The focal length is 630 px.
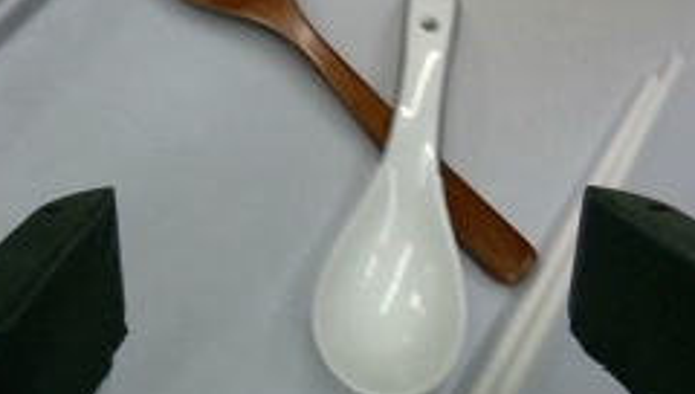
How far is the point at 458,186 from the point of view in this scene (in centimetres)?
19.8

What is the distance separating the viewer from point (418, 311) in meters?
0.181

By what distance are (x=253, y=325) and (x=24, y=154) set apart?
9.0 centimetres

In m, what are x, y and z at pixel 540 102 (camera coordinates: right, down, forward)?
(0.064, -0.032, 0.215)

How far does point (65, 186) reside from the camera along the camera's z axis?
0.191 m

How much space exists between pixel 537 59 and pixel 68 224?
0.178m

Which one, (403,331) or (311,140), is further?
(311,140)

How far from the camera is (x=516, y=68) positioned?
0.712ft

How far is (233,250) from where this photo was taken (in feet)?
0.633

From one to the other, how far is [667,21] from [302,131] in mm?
135

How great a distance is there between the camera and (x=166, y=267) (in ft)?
0.621

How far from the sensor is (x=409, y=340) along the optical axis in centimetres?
17.7

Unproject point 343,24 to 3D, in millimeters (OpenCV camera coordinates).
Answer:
(-2, -59, 213)

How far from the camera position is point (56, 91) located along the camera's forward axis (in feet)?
0.645

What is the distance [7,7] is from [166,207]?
88mm

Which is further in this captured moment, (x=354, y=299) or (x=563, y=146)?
(x=563, y=146)

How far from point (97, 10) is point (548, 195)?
6.36 inches

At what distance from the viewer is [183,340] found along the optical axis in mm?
185

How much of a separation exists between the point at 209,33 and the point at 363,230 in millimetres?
84

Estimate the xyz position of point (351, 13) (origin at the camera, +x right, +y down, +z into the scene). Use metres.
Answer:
(0.001, -0.063, 0.215)

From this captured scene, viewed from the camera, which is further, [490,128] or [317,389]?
[490,128]
